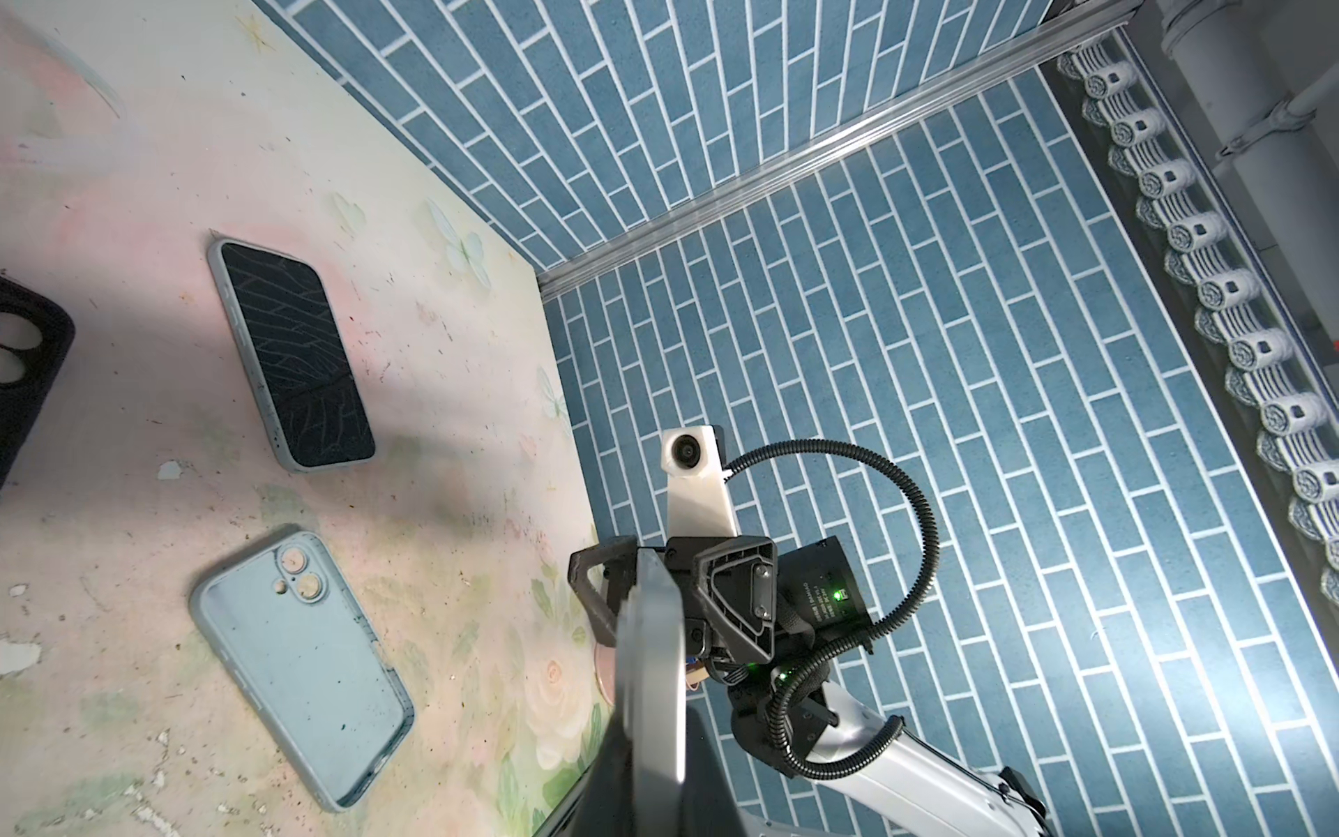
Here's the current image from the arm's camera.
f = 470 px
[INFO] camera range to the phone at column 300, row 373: 12.9 inches.
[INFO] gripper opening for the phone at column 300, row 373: 2.8 inches.
